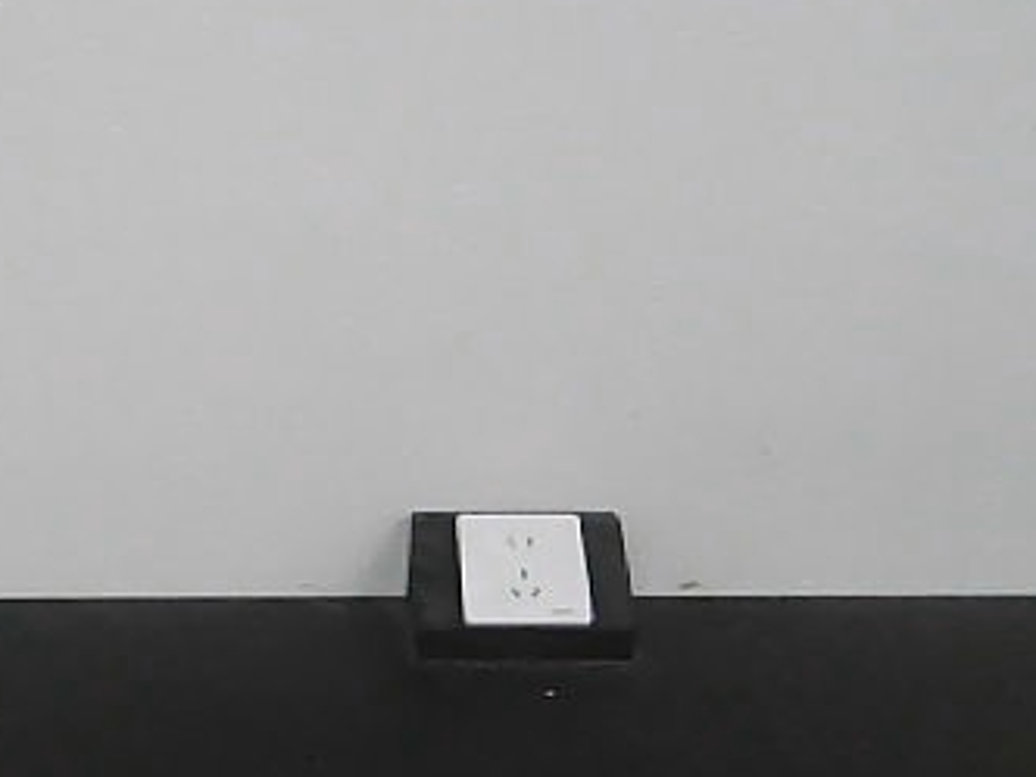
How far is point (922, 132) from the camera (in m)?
0.982
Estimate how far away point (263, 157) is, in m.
0.975
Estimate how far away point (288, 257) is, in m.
1.002
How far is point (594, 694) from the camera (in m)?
0.993
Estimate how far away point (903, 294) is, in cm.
102.6
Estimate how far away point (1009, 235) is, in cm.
101.0
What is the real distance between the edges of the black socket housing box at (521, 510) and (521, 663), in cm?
10.8
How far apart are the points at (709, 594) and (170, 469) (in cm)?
39.6
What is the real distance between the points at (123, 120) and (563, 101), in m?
0.276
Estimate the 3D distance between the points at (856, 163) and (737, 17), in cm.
12.7
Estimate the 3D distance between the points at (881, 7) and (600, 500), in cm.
35.9
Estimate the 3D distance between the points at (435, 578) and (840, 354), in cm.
31.4
